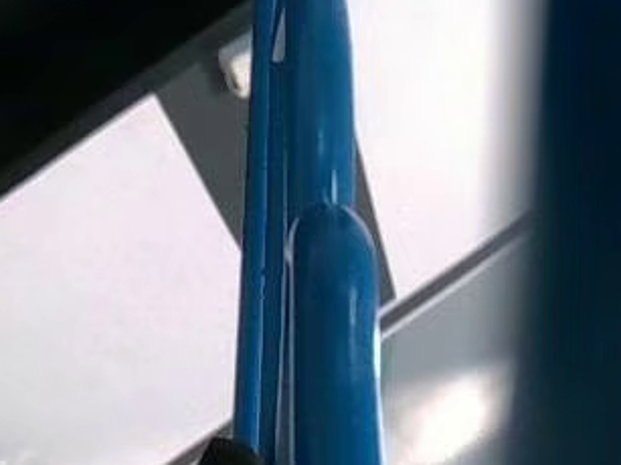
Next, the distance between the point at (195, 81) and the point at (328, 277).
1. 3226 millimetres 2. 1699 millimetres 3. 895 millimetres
3
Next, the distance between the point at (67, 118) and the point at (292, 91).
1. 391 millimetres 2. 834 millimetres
2
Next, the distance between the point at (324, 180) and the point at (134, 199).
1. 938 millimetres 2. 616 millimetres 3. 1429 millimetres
1
